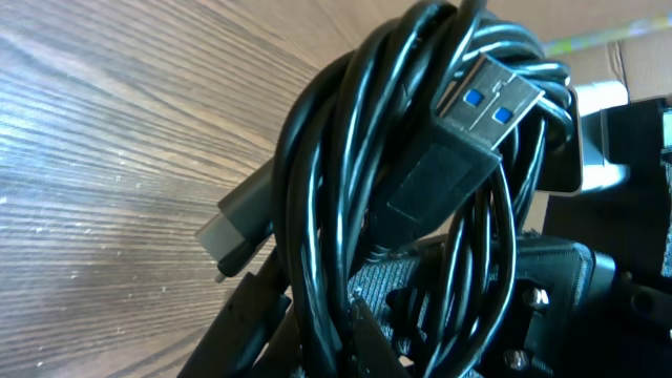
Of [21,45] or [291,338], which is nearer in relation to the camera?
[291,338]

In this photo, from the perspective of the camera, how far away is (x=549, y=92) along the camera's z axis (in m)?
0.109

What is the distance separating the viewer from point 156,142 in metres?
0.230

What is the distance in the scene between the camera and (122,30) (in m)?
0.217

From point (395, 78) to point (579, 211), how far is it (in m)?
0.113

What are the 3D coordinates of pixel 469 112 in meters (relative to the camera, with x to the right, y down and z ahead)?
(0.033, -0.019, 0.084)

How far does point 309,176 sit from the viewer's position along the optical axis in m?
0.077

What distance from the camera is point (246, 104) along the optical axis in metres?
0.312

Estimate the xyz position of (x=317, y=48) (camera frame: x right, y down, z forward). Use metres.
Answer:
(-0.025, -0.183, 0.441)

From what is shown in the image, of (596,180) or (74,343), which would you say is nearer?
(596,180)

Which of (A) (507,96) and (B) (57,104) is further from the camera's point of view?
(B) (57,104)

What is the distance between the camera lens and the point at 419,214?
0.091m

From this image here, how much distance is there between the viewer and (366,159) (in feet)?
0.268

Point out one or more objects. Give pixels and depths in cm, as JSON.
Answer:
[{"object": "grey plug", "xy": [233, 227], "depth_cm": 9.8}, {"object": "flat USB plug", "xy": [488, 100], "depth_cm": 8.5}]

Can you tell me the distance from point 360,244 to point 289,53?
1.088 feet

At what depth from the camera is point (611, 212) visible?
5.09 inches

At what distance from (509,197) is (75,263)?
21.1 cm

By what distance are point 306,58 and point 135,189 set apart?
0.883 ft
